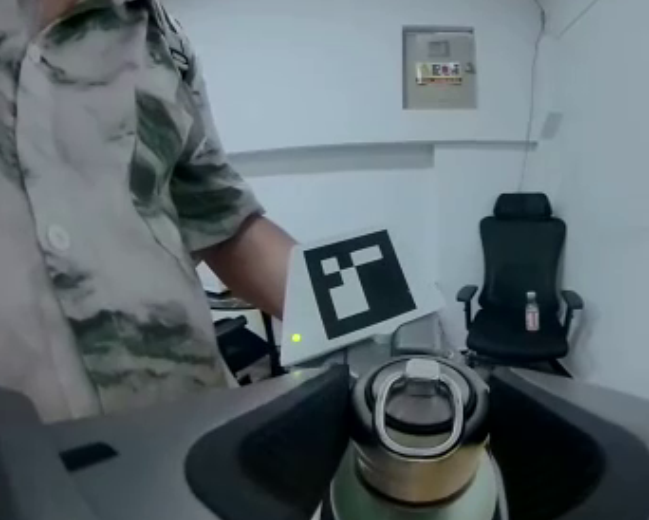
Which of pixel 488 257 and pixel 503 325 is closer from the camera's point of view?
pixel 503 325

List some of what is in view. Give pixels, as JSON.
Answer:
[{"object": "ringed lid", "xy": [418, 412]}]

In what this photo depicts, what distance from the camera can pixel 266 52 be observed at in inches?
71.82

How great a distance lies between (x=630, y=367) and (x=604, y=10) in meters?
1.78

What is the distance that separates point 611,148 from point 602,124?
0.15 metres

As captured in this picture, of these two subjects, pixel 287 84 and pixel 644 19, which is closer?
pixel 644 19

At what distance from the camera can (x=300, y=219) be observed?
2.14 meters

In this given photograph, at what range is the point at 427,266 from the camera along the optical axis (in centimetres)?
194.9

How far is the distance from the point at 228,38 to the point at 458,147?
1.90m

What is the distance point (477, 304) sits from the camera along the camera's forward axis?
1.76 m

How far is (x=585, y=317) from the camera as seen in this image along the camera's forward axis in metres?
1.16

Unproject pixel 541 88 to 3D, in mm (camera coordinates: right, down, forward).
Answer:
(1343, -1138, 1299)

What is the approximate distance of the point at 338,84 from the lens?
1744 millimetres

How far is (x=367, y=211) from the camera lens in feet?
6.53

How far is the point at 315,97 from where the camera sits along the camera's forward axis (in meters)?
1.81

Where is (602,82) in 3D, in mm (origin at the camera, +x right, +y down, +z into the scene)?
(1289, -881, 797)

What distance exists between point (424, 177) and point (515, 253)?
0.81m
